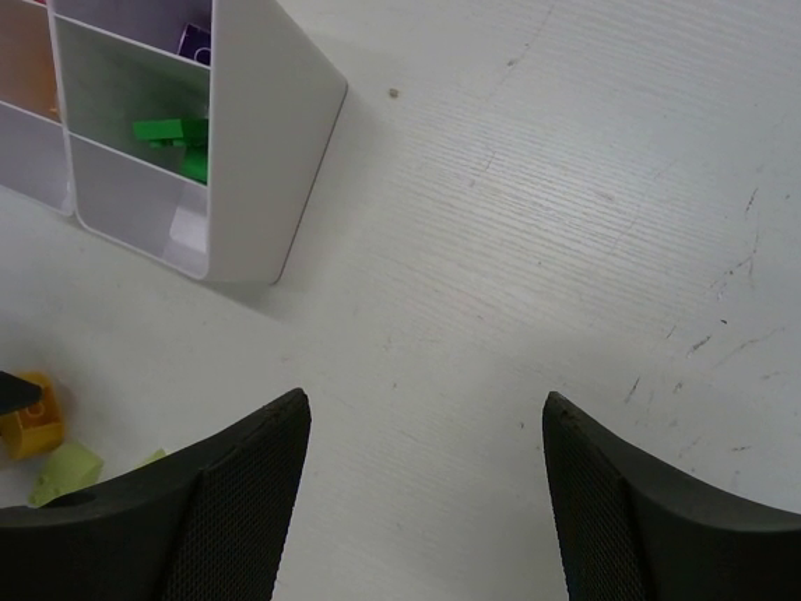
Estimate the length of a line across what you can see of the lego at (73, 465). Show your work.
Real size: about 4.5 cm
Edges: (35, 482), (96, 456)
Size in pixels = sqrt((96 - 35)^2 + (482 - 456)^2) = 66 px
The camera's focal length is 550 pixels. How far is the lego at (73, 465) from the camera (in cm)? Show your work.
Distance from the camera = focal length * real size / size in pixels = 550 * 4.5 / 66 = 37.5 cm
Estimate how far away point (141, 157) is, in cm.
32.9
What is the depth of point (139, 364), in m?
0.389
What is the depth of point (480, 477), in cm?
33.1
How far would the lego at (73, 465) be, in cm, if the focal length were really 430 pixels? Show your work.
Distance from the camera = focal length * real size / size in pixels = 430 * 4.5 / 66 = 29.3 cm
